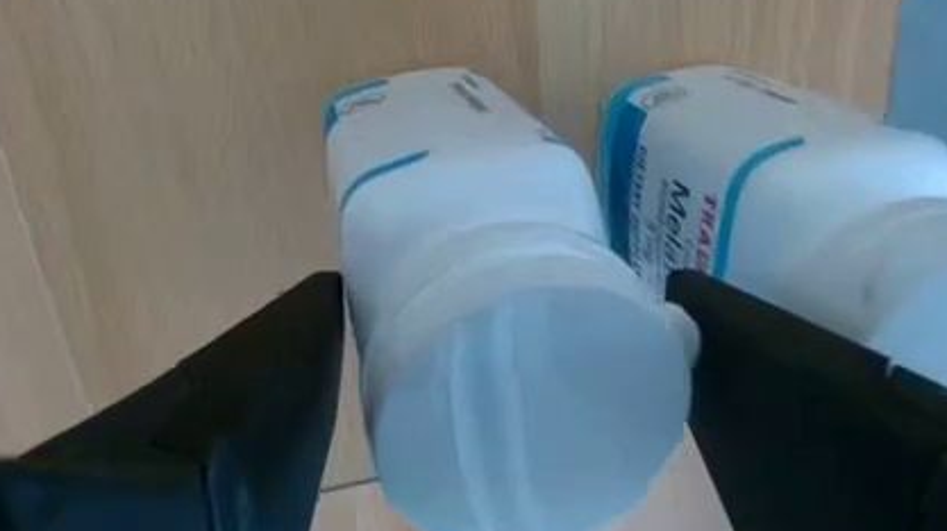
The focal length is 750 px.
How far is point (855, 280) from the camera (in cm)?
9.7
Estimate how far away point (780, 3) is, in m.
0.163
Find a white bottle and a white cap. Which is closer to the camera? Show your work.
White bottle: pixel (775, 194), depth ≈ 10.9 cm
White cap: pixel (528, 373), depth ≈ 8.2 cm
Comparison: 8.2 < 10.9
Closer: white cap
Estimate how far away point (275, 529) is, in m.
0.080
